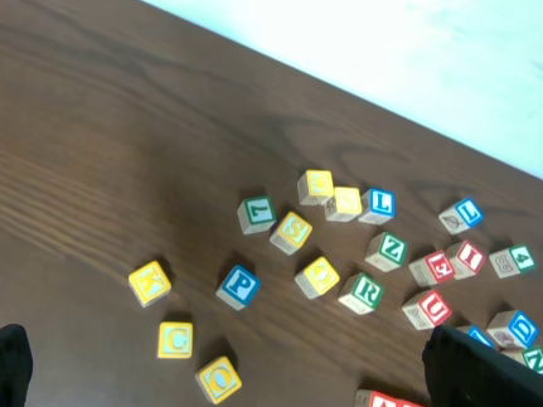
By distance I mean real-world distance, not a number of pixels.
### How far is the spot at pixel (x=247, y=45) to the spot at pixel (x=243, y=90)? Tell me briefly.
About 0.074 m.

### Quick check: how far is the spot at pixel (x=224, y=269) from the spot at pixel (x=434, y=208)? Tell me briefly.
They're about 0.283 m apart.

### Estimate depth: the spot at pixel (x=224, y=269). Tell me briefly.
It's 0.427 m away.

